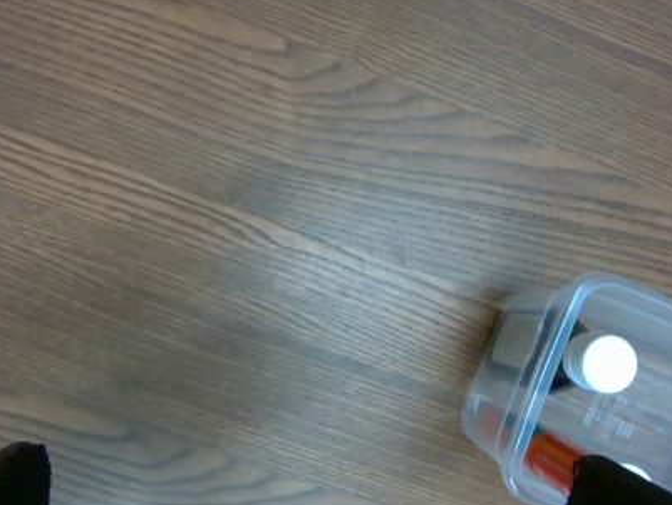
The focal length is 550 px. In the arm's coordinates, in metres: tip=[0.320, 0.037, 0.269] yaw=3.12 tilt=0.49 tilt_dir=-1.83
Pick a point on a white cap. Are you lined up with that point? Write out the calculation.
White cap: pixel (600, 354)
Where the gripper would land: (255, 338)
Gap right in the image: about 0.171 m
Gap up in the image: about 0.002 m
Image right, in the arm's axes = (cos(yaw), sin(yaw)) = (cos(3.12), sin(3.12)) = (-1.000, 0.022)
Image up, in the arm's axes = (-sin(yaw), cos(yaw)) = (-0.022, -1.000)
Move = gap right * image right + gap up * image up = 0.171 * (-1.000, 0.022) + 0.002 * (-0.022, -1.000) = (-0.171, 0.002) m
Target = tip + move = (0.320, 0.037) + (-0.171, 0.002) = (0.149, 0.039) m
Distance to move = sqrt((-0.171)^2 + 0.002^2) = 0.171 m
Lined up (within 0.02 m)? 0.171 >= 0.02, so no
